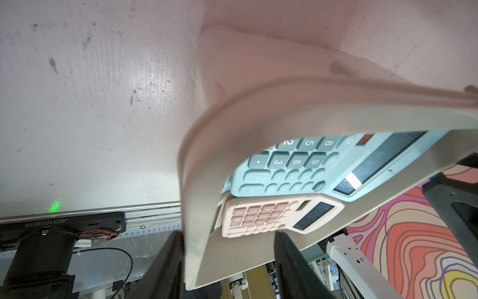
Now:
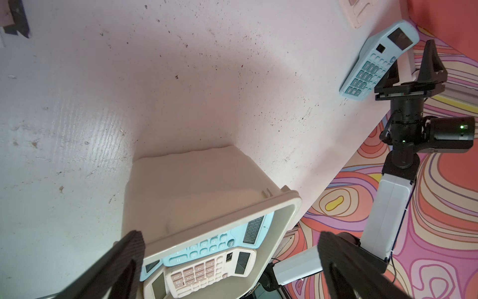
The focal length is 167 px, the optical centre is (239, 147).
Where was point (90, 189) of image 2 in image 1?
[97, 73]
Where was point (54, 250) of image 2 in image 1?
[85, 161]
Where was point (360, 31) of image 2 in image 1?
out of view
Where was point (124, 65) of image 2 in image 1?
out of view
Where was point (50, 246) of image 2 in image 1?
[79, 155]
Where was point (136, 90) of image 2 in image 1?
out of view
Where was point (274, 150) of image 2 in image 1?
[383, 43]
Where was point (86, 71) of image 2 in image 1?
out of view
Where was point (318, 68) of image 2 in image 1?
out of view
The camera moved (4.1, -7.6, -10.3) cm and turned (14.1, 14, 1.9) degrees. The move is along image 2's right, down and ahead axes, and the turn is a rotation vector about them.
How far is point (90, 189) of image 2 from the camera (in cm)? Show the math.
In image 1: (97, 73)
Lens distortion: small, but non-square pixels can throw off triangulation
Depth by eye ~ 22.4 cm
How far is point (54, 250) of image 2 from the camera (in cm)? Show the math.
In image 1: (85, 161)
Lens distortion: small, but non-square pixels can throw off triangulation
Depth by eye ~ 24.7 cm
